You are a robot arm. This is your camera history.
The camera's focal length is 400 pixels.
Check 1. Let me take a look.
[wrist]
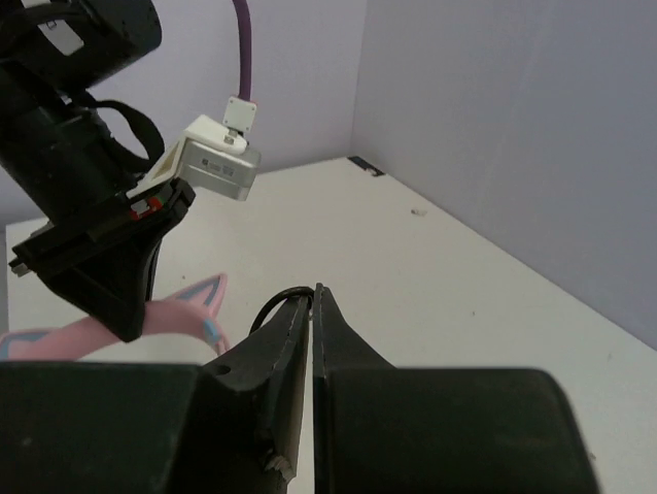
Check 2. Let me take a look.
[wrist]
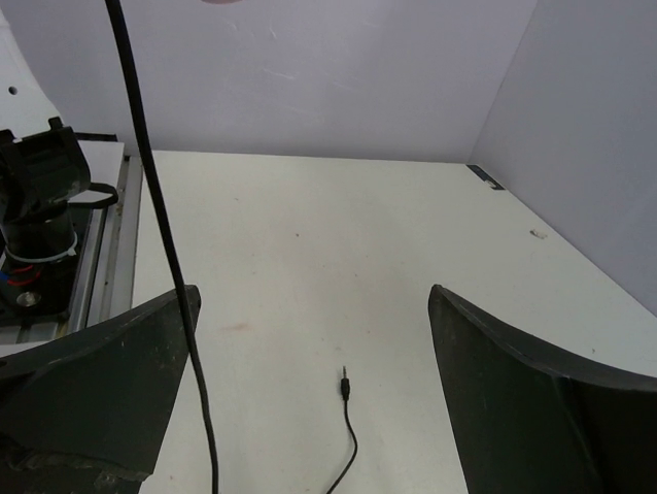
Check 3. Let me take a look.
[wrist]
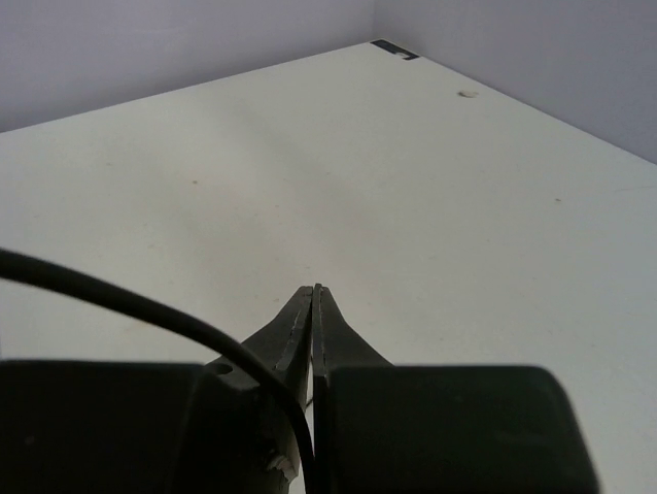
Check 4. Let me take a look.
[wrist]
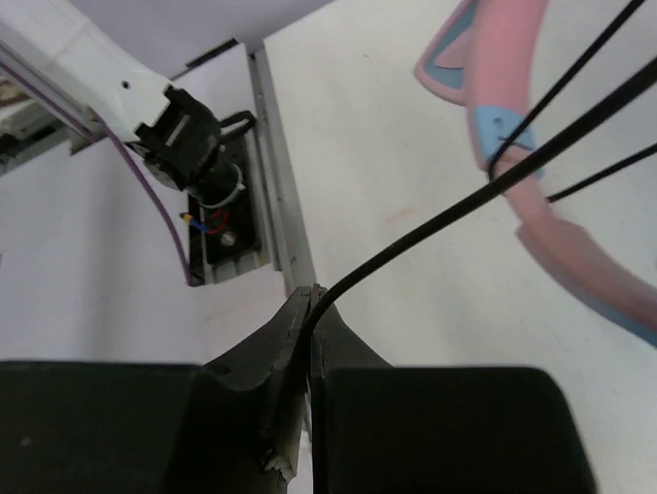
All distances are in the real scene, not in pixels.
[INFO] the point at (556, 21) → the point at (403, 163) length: 9.1 inches
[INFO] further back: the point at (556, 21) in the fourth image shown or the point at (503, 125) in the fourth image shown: the point at (556, 21) in the fourth image shown
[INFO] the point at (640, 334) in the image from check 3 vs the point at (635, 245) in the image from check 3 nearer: the point at (640, 334) in the image from check 3
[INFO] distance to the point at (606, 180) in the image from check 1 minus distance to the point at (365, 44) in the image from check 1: -12.7 inches
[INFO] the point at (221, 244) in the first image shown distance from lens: 25.2 inches
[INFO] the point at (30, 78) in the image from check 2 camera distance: 13.7 inches
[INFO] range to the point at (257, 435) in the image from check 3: 2.1 inches
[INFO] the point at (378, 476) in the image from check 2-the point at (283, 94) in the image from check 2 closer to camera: the point at (378, 476) in the image from check 2
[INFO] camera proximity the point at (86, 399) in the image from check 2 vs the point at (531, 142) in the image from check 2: the point at (86, 399) in the image from check 2
